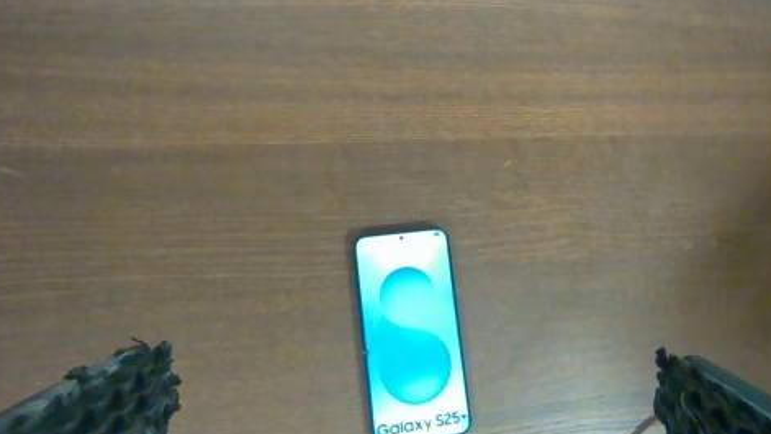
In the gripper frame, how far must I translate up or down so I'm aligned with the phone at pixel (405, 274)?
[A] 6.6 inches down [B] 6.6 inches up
A
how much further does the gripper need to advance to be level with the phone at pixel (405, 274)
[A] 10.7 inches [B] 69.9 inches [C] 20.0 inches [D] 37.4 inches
A
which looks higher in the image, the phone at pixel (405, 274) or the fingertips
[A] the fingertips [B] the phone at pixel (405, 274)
B
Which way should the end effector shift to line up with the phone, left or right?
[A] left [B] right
A
